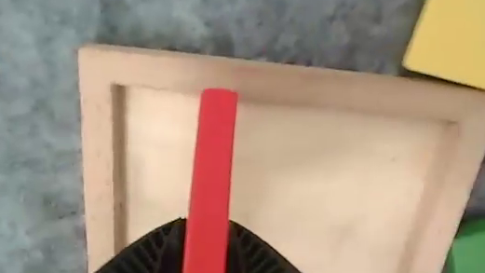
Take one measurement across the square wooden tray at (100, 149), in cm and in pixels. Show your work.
Real span ≈ 12.7 cm
Opposite edges: (81, 111), (452, 239)
Span in the image = √((452 - 81)² + (239 - 111)²) = 392 px
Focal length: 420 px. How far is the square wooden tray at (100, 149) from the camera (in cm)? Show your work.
Distance from the camera = focal length · real span / span in the image = 420 · 12.7 / 392 = 13.6 cm
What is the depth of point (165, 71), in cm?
12.6
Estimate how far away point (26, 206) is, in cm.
16.1
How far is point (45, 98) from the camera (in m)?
0.14
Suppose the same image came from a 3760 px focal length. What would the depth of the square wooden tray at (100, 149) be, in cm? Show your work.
Distance from the camera = focal length · real span / span in the image = 3760 · 12.7 / 392 = 121.8 cm
